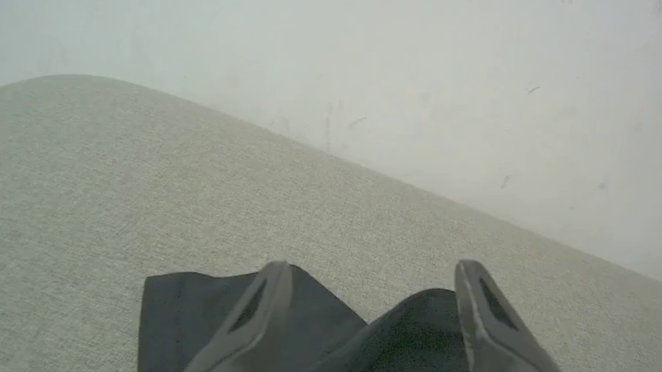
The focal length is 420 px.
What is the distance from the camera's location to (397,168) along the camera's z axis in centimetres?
61.2

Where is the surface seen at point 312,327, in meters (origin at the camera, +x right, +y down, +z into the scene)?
(-0.010, 0.080, 0.236)

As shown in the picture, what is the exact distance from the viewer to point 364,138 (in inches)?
23.71

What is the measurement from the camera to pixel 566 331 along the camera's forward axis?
0.285m

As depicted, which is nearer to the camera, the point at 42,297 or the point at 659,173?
the point at 42,297

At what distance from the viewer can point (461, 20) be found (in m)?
0.496

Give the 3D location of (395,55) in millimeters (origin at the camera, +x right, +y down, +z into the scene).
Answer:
(82, -164, 536)

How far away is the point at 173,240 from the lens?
0.899ft

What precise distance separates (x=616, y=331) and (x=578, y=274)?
73 mm

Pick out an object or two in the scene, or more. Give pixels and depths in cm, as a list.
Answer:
- black cloth (408, 369): 21.7 cm

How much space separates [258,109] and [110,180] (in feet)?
1.079

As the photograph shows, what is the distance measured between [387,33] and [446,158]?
0.605 ft

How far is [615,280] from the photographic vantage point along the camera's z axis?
1.253 ft

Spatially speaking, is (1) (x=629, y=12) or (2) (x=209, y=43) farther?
(2) (x=209, y=43)

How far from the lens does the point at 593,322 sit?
0.304 meters

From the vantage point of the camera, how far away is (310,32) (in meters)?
0.552

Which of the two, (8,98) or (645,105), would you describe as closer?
(8,98)

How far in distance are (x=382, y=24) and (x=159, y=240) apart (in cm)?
38.1
